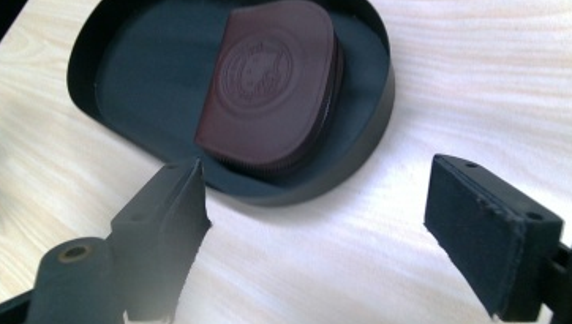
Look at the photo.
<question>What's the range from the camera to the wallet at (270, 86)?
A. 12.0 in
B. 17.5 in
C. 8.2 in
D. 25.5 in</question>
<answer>C. 8.2 in</answer>
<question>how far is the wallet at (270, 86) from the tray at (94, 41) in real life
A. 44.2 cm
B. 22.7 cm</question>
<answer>B. 22.7 cm</answer>
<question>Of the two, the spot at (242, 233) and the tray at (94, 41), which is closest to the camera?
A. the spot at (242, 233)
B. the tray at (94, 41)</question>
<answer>A. the spot at (242, 233)</answer>
